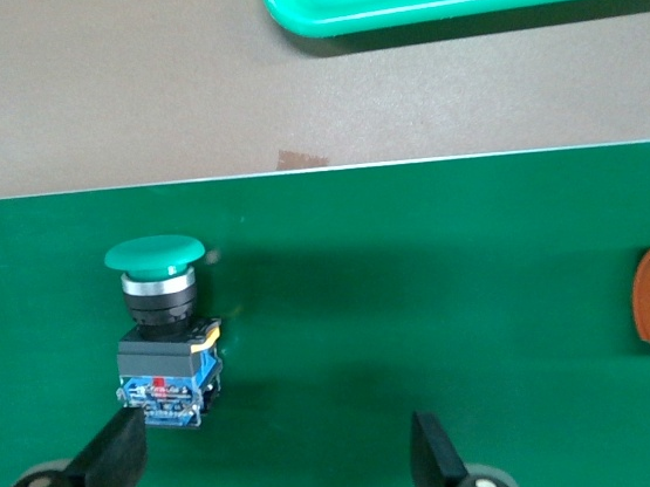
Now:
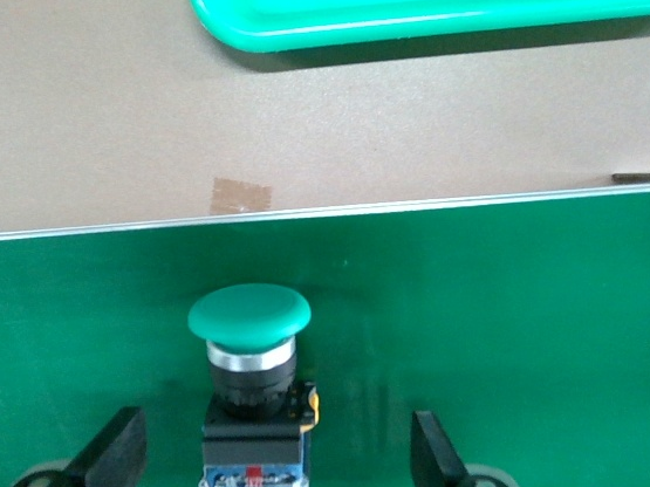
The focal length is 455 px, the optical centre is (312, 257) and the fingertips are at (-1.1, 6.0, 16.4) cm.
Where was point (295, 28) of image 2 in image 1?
[351, 15]
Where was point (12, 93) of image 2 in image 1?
[117, 83]
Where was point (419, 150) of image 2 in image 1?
[463, 122]
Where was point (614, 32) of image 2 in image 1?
out of view
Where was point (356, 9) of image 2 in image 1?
out of view
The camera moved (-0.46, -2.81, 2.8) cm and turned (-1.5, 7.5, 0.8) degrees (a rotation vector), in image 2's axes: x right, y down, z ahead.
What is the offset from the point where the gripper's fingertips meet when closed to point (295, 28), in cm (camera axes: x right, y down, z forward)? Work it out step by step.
Same point in image 1: (351, 15)
Lens distortion: small
Corrected for the turn = (351, 15) rotated by (1.5, -7.5, -0.8) degrees = (288, 0)
Parallax in y = 0 - 28 = -28 px
Pixels from centre = 0 - 257 = -257 px
Depth = (focal length × move down - pixels from centre × move ahead) / parallax = (455 × (-2.81) - (-257) × 2.8) / (-28) = (-1278.55 - (-719.6)) / (-28) = -558.95 / (-28) = 20.0 cm
Right of the camera = (x - centre x) × depth / focal length = (295 - 312) × 20.0 / 455 = -0.7 cm
Down from the camera = (y - centre y) × depth / focal length = (28 - 257) × 20.0 / 455 = -10.1 cm
Offset = (right, down, depth) - fingertips = (-0.7, -10.1, 20.0) - (-1.1, 6.0, 16.4) = (0.4, -16.1, 3.6) cm
If I closed now, would that point be between the fingertips? no
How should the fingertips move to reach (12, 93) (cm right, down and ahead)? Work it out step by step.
Same point in image 1: (117, 83)
Lens distortion: small
Corrected for the turn = (117, 83) rotated by (1.5, -7.5, -0.8) degrees = (36, 60)
Parallax in y = 60 - 93 = -33 px
Pixels from centre = 60 - 257 = -197 px
Depth = (focal length × move down - pixels from centre × move ahead) / parallax = (455 × (-2.81) - (-197) × 2.8) / (-33) = (-1278.55 - (-551.6)) / (-33) = -726.95 / (-33) = 22.0 cm
Right of the camera ≈ -14.7 cm
Down from the camera ≈ -8.1 cm
Offset = (right, down, depth) - fingertips = (-14.7, -8.1, 22.0) - (-1.1, 6.0, 16.4) = (-13.6, -14.1, 5.6) cm
If I closed now, would that point be between the fingertips? no
